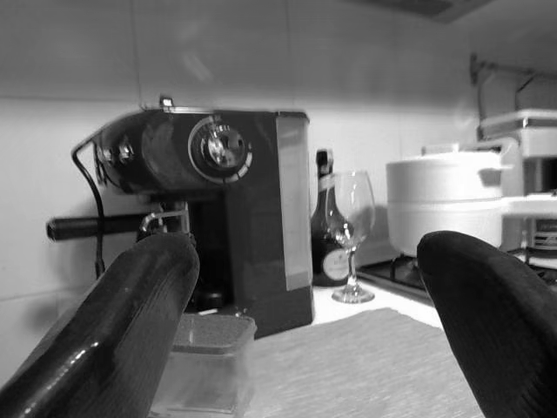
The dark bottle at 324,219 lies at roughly 611 millimetres from the camera.
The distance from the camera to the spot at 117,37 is 578 millimetres.
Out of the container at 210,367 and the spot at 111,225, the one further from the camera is the spot at 111,225.
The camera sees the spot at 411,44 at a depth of 861 millimetres.
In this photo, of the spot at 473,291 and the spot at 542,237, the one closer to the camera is the spot at 473,291.
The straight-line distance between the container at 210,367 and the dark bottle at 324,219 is 375 millimetres.
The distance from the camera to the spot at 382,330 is 428 millimetres.
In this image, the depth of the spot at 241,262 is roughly 432 millimetres.
